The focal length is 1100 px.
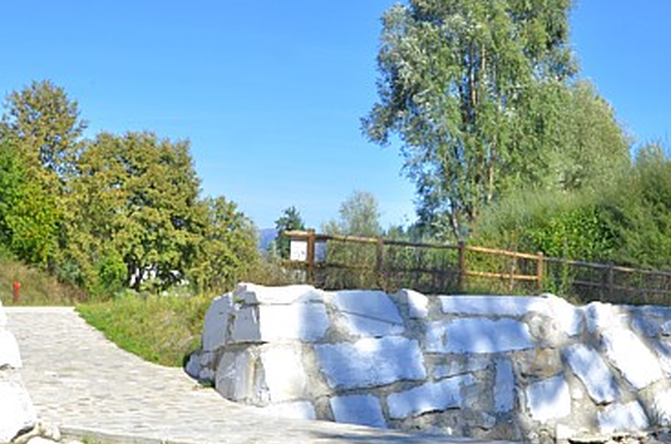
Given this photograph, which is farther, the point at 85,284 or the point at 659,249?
the point at 85,284

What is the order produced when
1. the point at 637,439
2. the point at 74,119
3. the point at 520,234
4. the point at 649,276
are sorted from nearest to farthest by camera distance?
the point at 637,439
the point at 649,276
the point at 520,234
the point at 74,119

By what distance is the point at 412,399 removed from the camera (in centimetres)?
1112

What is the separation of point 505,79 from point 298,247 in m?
21.9

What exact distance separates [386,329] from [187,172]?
30.1 meters

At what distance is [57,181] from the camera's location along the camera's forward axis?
3905 centimetres

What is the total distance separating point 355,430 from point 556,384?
4717mm

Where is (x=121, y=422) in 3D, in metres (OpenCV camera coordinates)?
(-1.63, 1.54, 8.47)

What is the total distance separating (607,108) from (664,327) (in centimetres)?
2796

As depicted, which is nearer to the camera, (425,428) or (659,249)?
(425,428)

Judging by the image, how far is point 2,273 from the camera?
28.5 meters

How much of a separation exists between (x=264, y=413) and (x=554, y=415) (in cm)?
426

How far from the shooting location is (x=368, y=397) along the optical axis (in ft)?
35.1

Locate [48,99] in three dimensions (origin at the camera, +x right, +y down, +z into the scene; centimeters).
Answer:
(-1034, -440, 4062)

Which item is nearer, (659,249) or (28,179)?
(659,249)

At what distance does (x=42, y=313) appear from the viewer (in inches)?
681

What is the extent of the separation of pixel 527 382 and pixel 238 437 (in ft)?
18.1

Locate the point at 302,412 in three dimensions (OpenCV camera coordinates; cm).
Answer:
(-30, 176, 1017)

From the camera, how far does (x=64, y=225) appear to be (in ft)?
123

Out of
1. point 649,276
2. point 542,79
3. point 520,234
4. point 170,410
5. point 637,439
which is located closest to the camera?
point 170,410

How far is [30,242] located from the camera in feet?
108

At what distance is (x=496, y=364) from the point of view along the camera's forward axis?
39.8ft

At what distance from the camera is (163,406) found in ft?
32.1
